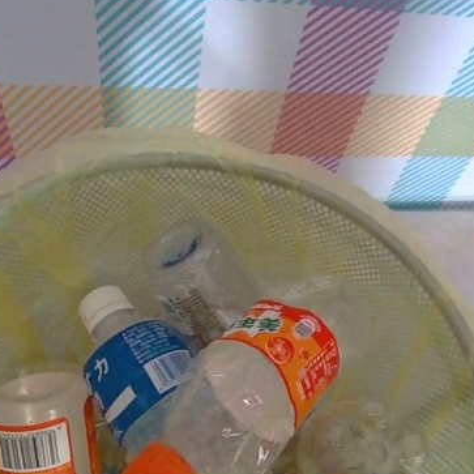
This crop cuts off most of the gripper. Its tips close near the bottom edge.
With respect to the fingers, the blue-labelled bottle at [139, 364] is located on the left.
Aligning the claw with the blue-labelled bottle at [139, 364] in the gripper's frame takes 5.6 cm left and 9.3 cm down.
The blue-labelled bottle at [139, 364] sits 26.9 cm from the camera.
